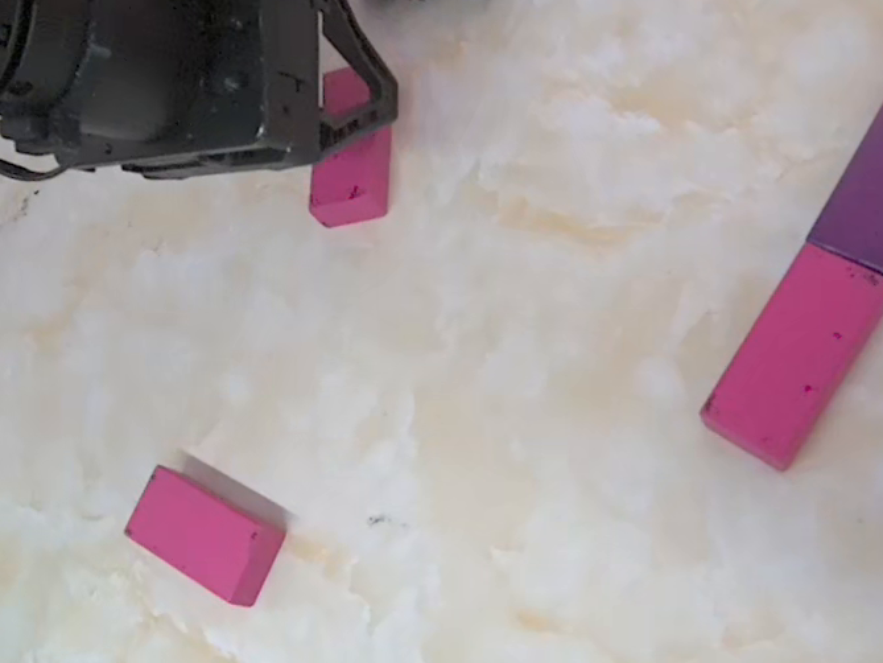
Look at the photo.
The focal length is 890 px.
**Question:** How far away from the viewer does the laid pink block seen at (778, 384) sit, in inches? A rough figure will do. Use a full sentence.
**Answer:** The camera depth at the laid pink block seen at (778, 384) is 11 inches.

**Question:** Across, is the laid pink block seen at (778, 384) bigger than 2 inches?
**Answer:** no

